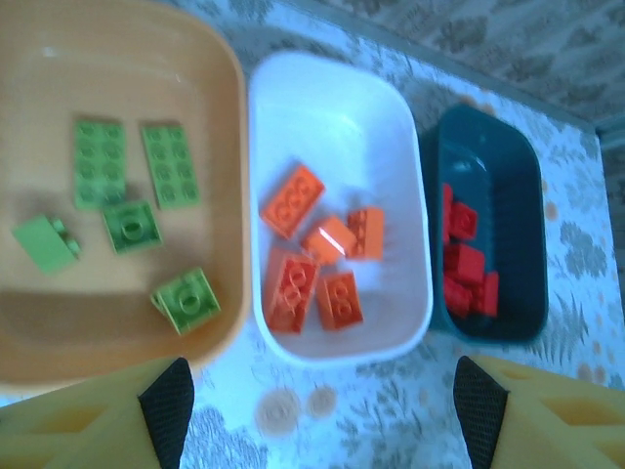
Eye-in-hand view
Input: From the middle of the image, which direction, right or left, should a sideways sweep go so that it meets the green lego at <166, 146> on its way to the border?
Output: Left
Input: Suppose the green brick at <99, 141> is centered in the frame; which way should the camera turn to center the orange lego at <298, 195> instead, right or left?
Output: Right
Input: If the green lego at <166, 146> is dragged toward the orange lego at <298, 195>, which side of the green lego at <166, 146> trails, left or right?
Output: Left
Input: If an object sitting exactly at the photo's centre swapped places with the green brick at <99, 141>, which way would the green brick at <99, 141> move, right or left?
Output: Right
